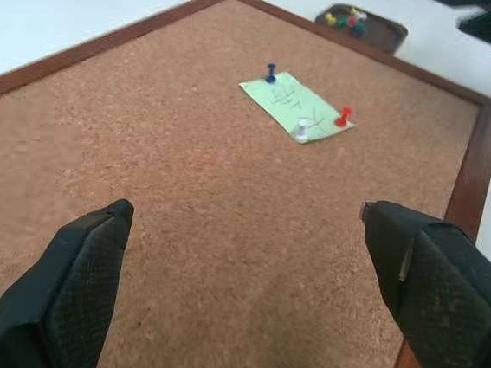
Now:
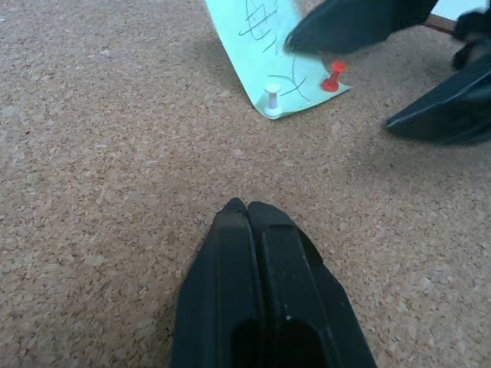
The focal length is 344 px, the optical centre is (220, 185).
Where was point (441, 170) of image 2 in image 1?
[405, 183]
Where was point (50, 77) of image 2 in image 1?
[162, 104]
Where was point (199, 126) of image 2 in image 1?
[255, 143]
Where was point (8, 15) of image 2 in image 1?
[130, 58]
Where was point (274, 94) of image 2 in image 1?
[303, 127]
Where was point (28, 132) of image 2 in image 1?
[155, 138]
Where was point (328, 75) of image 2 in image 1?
[340, 117]
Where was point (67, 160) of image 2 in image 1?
[179, 156]
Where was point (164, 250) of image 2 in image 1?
[236, 210]
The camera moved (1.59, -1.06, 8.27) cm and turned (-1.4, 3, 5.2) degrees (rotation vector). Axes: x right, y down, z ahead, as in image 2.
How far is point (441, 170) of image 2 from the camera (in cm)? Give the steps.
In image 1: (405, 183)
Lens distortion: small
With the camera's turn undone = (405, 183) rotated by (1.4, -3, -5.2) degrees = (381, 159)
Shift in x = 381 - 441 = -60 px
Pixels from centre = 381 - 220 = 161 px
Depth = (focal length * move right - pixels from centre * move ahead) / shift = (344 * 1.59 - 161 * 8.27) / (-60) = (546.96 - 1331.47) / (-60) = -784.51 / (-60) = 13.1 cm
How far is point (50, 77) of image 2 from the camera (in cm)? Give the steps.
In image 1: (162, 104)
Lens distortion: small
With the camera's turn undone = (162, 104) rotated by (1.4, -3, -5.2) degrees = (135, 101)
Shift in x = 135 - 50 = 85 px
Pixels from centre = 135 - 220 = -85 px
Depth = (focal length * move right - pixels from centre * move ahead) / shift = (344 * 1.59 - (-85) * 8.27) / 85 = (546.96 - (-702.95)) / 85 = 1249.91 / 85 = 14.7 cm
